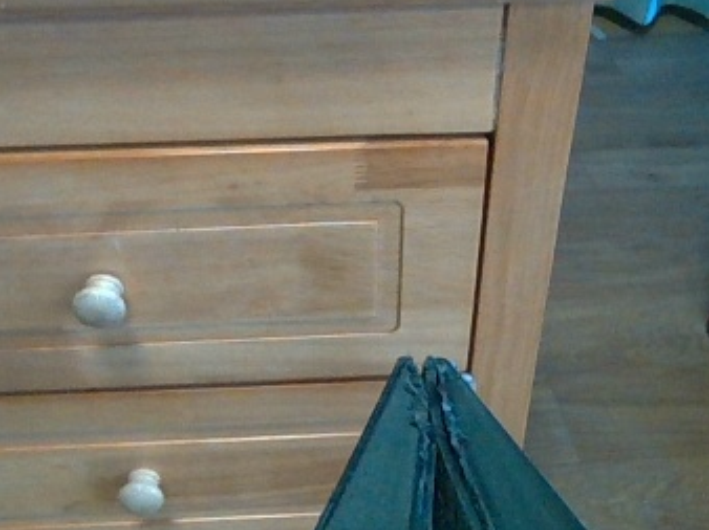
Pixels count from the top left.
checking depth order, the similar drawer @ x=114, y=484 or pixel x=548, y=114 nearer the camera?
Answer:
Pixel x=548, y=114.
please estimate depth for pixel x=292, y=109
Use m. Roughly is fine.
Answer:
0.36 m.
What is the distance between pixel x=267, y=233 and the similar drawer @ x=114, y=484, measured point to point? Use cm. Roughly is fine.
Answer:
21 cm.
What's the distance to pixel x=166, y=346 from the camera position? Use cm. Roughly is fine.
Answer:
44 cm.
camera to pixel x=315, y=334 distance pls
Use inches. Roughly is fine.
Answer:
17 in.
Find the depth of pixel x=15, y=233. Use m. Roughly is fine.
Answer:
0.39 m.
